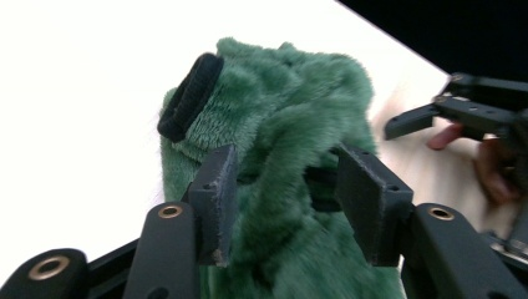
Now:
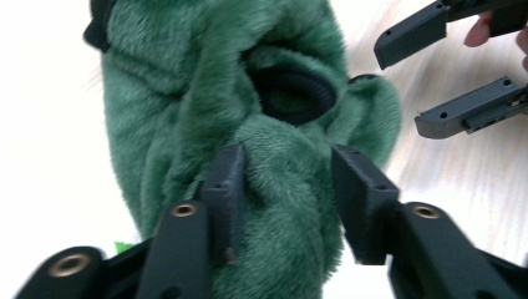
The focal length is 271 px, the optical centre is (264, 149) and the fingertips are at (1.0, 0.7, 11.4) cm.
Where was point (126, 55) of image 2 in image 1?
[197, 148]
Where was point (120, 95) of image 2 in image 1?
[183, 177]
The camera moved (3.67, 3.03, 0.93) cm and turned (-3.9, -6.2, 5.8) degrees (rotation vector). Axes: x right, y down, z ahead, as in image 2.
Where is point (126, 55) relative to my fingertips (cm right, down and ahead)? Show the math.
Same point in image 1: (197, 148)
Lens distortion: small
Corrected for the turn = (197, 148) rotated by (3.9, 6.2, -5.8) degrees = (227, 135)
Shift in x = 227 − 126 = 101 px
Pixels from centre = 227 − 264 = -37 px
Depth = (focal length × move right − pixels from centre × move ahead) ÷ shift = (271 × 3.67 − (-37) × 0.93) ÷ 101 = (994.57 − (-34.41)) ÷ 101 = 1028.98 ÷ 101 = 10.2 cm
Right of the camera = (x − centre x) × depth ÷ focal length = (126 − 264) × 10.2 ÷ 271 = -5.2 cm
Down from the camera = (y − centre y) × depth ÷ focal length = (55 − 149) × 10.2 ÷ 271 = -3.5 cm
Offset = (right, down, depth) − fingertips = (-5.2, -3.5, 10.2) − (1.0, 0.7, 11.4) = (-6.2, -4.2, -1.2) cm
Between the fingers? no
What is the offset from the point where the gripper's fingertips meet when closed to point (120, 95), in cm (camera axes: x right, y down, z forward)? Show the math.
Same point in image 1: (183, 177)
Lens distortion: small
Corrected for the turn = (183, 177) rotated by (3.9, 6.2, -5.8) degrees = (217, 164)
Shift in x = 217 − 120 = 97 px
Pixels from centre = 217 − 264 = -47 px
Depth = (focal length × move right − pixels from centre × move ahead) ÷ shift = (271 × 3.67 − (-47) × 0.93) ÷ 97 = (994.57 − (-43.71)) ÷ 97 = 1038.28 ÷ 97 = 10.7 cm
Right of the camera = (x − centre x) × depth ÷ focal length = (120 − 264) × 10.7 ÷ 271 = -5.7 cm
Down from the camera = (y − centre y) × depth ÷ focal length = (95 − 149) × 10.7 ÷ 271 = -2.1 cm
Offset = (right, down, depth) − fingertips = (-5.7, -2.1, 10.7) − (1.0, 0.7, 11.4) = (-6.7, -2.8, -0.7) cm
Between the fingers? no
